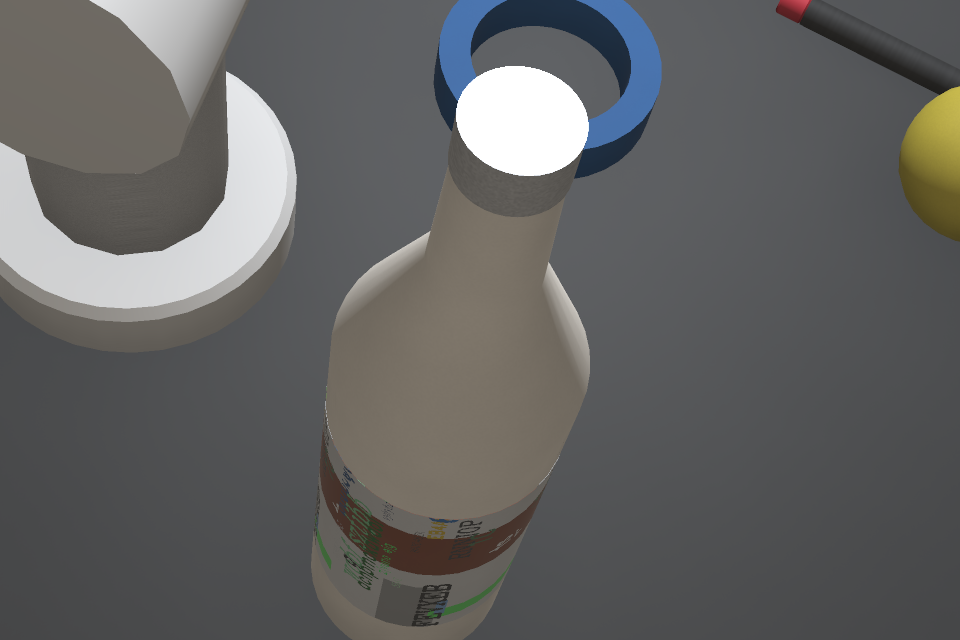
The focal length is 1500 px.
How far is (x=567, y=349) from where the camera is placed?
415 millimetres

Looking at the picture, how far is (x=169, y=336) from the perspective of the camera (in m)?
0.615

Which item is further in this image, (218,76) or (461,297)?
(218,76)

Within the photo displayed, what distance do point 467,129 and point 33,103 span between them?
21.9 centimetres

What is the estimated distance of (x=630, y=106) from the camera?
2.264ft

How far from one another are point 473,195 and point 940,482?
1.240 ft

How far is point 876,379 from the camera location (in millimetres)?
666

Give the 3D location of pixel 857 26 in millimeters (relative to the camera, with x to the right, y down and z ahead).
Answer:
(187, -146, 743)

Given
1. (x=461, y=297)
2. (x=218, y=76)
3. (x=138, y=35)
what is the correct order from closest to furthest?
(x=461, y=297)
(x=138, y=35)
(x=218, y=76)

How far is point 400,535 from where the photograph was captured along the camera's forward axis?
0.467 meters

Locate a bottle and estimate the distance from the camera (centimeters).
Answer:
[454,378], 39.6 centimeters

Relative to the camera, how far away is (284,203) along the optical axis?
629 millimetres

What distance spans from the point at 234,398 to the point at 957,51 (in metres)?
0.410

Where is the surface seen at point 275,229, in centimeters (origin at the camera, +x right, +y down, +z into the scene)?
(-8.5, -3.8, 62.3)

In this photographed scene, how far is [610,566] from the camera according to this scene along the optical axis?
1.995ft

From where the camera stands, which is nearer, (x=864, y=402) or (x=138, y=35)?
(x=138, y=35)

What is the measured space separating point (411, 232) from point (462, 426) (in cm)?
27.4

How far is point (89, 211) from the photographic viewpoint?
58.2 cm
